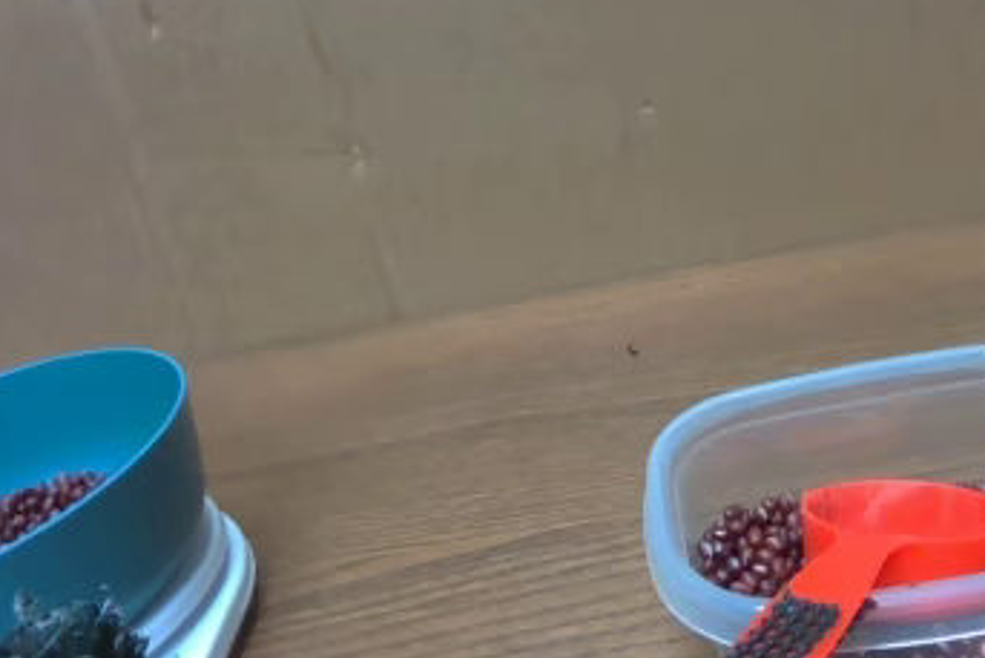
- fingertip approach distance the blue bowl near (84, 412): 29.2 centimetres.
- fingertip approach distance the orange scoop near (888, 555): 13.4 centimetres.
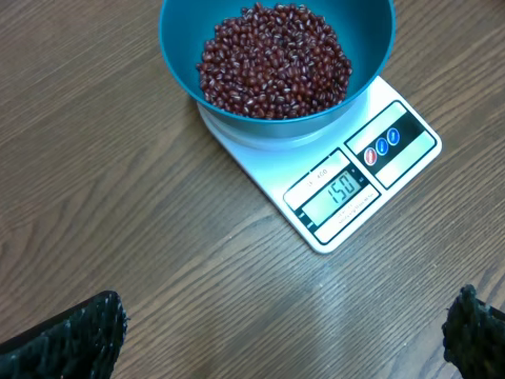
- fingertip approach distance the display near (336, 194): 18.9 centimetres.
- fingertip approach distance the white scale near (330, 173): 20.0 centimetres.
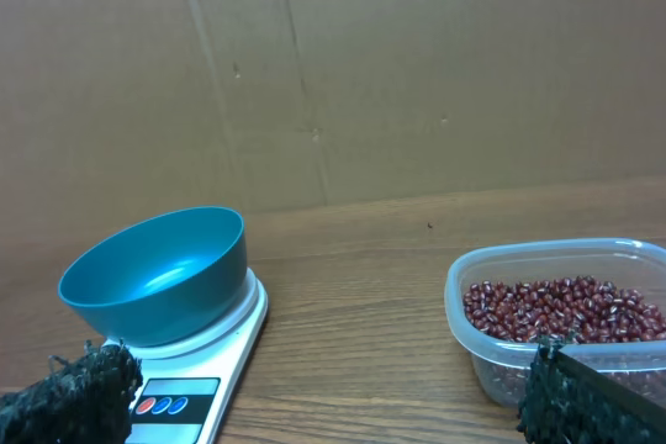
- fingertip approach distance the white scale near (194, 368): 18.0 centimetres.
- fingertip approach distance the teal-blue bowl near (156, 294): 17.6 centimetres.
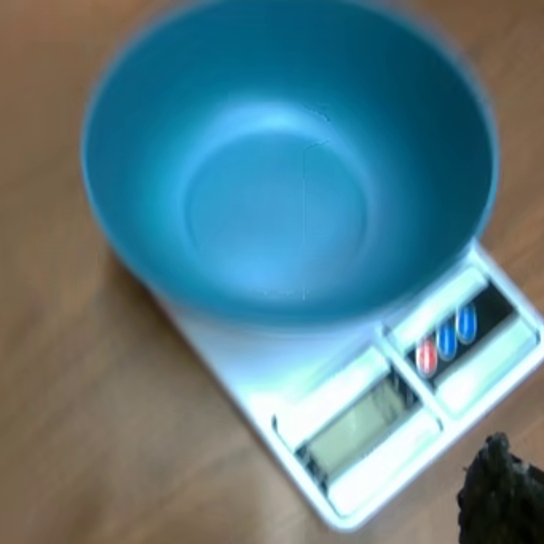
- fingertip approach distance the scale near (361, 396): 13.3 centimetres.
